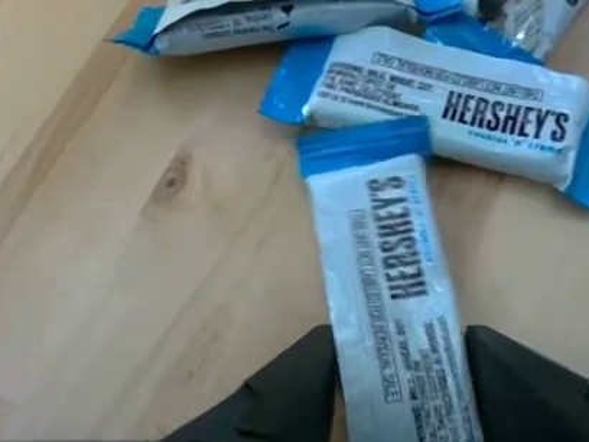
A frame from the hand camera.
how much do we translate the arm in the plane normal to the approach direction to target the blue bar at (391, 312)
0.4 cm left / 1.4 cm up

